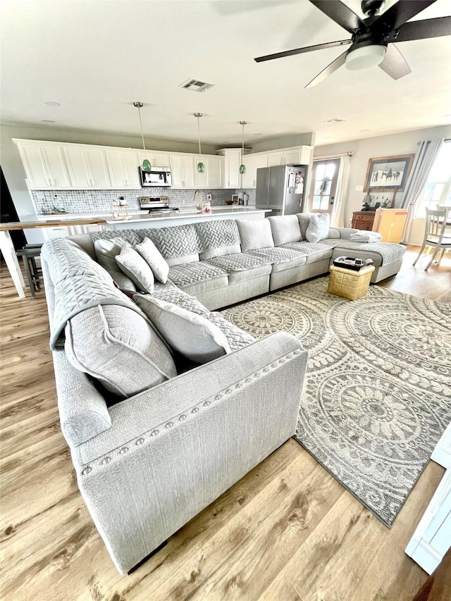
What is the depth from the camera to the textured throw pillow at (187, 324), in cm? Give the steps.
Opposite edges: (133, 294), (224, 355)
Real size across the view ≈ 44.6 cm
Size in the image = sqrt((224 - 133)^2 + (355 - 294)^2) = 110 px
Focal length ≈ 250 px
Depth = focal length * real size / size in the image = 250 * 44.6 / 110 = 101.4 cm
